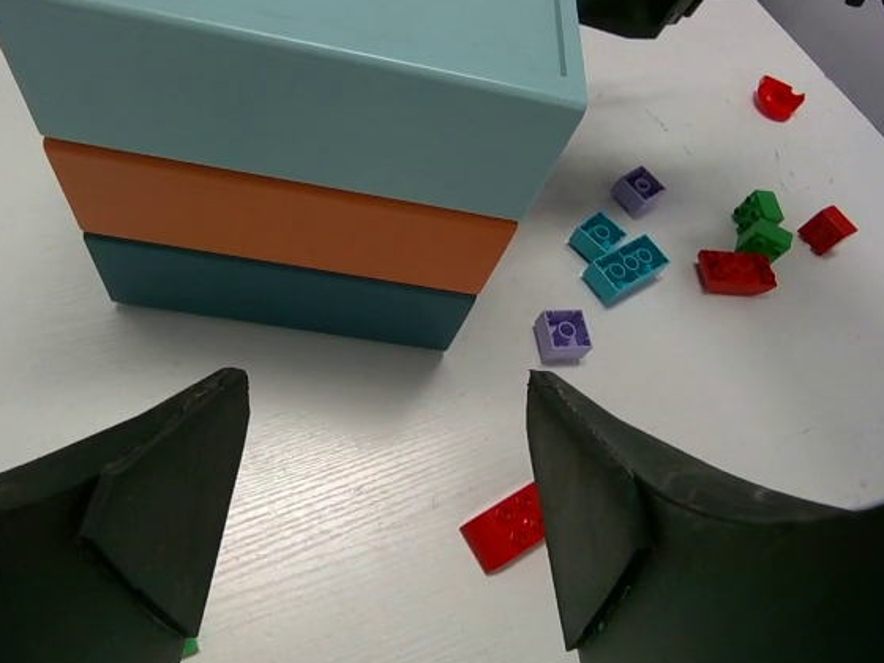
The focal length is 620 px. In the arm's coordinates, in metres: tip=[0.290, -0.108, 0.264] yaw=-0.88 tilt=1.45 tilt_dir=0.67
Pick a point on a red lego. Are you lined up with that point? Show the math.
Red lego: pixel (507, 529)
Going straight down, the gripper lands at: (309, 571)
Error right in the image ≈ 0.117 m
Error up in the image ≈ 0.025 m
Image right, in the arm's axes = (cos(yaw), sin(yaw)) = (cos(-0.88), sin(-0.88)) = (0.637, -0.771)
Image up, in the arm's axes = (-sin(yaw), cos(yaw)) = (0.771, 0.637)
Move = error right · image right + error up · image up = 0.117 · (0.637, -0.771) + 0.025 · (0.771, 0.637) = (0.094, -0.074) m
Target = tip + move = (0.290, -0.108) + (0.094, -0.074) = (0.384, -0.182) m
Distance to move = √(0.094² + (-0.074)²) = 0.120 m
Lined up (within 0.02 m)? 0.120 ≥ 0.02, so no
